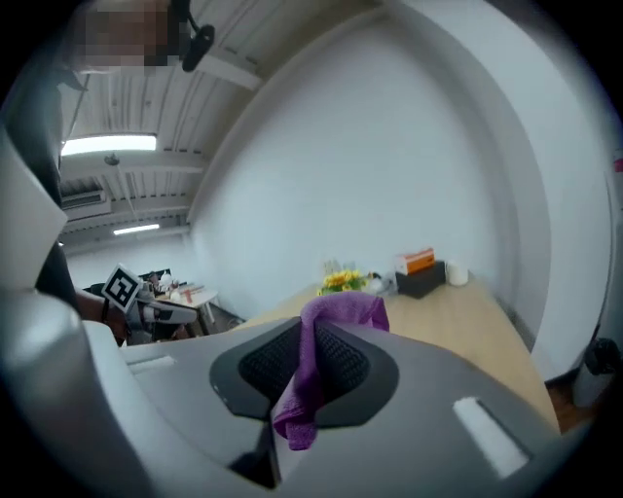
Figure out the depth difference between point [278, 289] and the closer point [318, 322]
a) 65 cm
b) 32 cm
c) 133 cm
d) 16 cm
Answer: c) 133 cm
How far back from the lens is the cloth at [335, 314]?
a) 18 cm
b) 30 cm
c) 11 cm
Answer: c) 11 cm
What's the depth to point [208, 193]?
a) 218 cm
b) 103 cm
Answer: a) 218 cm
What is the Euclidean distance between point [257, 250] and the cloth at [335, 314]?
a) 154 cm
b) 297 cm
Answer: a) 154 cm
